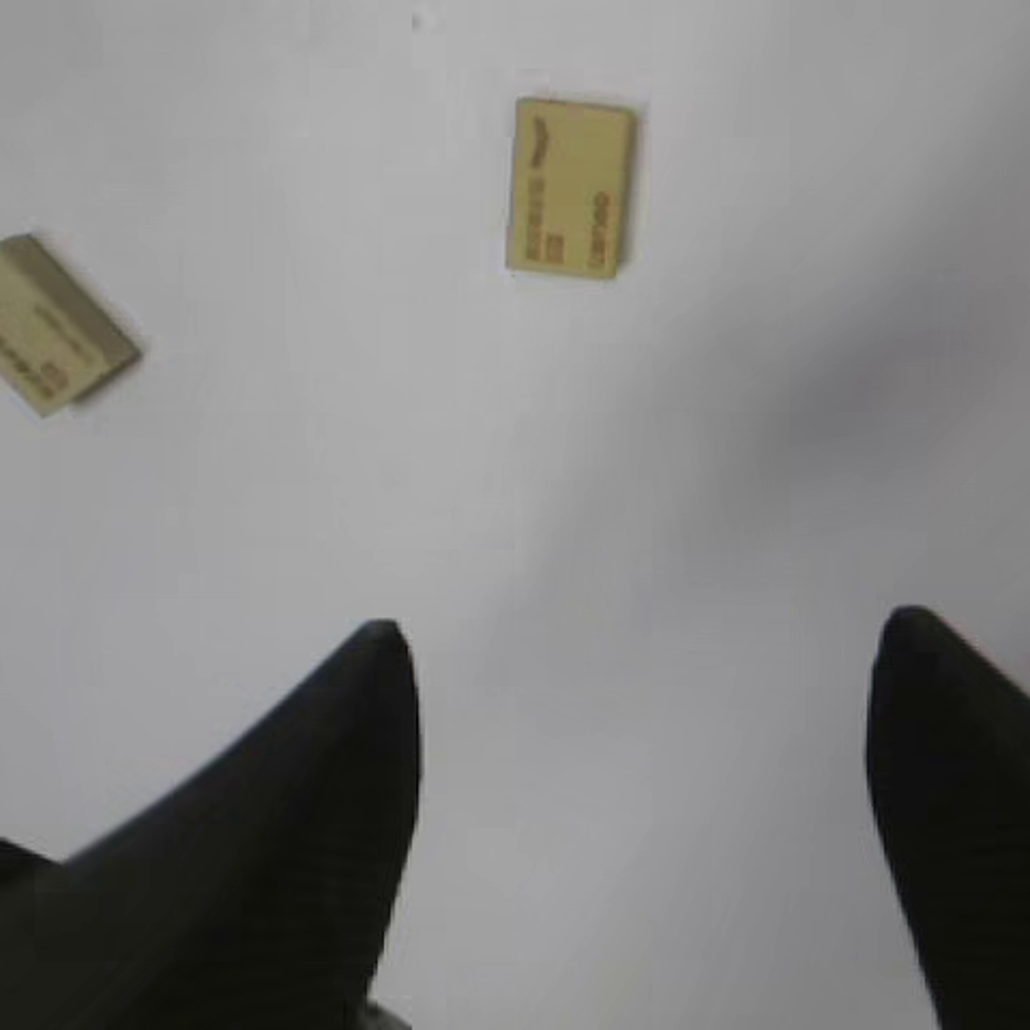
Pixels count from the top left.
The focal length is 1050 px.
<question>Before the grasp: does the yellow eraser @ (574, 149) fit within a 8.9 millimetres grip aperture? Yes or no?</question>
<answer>No</answer>
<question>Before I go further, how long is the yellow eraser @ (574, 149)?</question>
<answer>around 31 millimetres</answer>
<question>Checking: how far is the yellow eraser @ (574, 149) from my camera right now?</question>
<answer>I'd estimate 196 millimetres.</answer>
